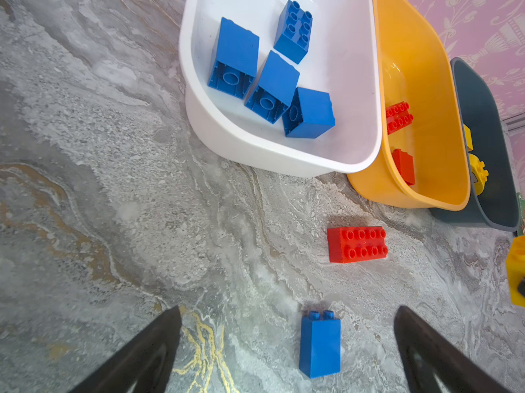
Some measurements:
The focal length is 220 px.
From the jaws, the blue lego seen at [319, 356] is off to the right as seen in the photo.
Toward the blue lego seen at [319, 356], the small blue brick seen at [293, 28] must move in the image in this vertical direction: down.
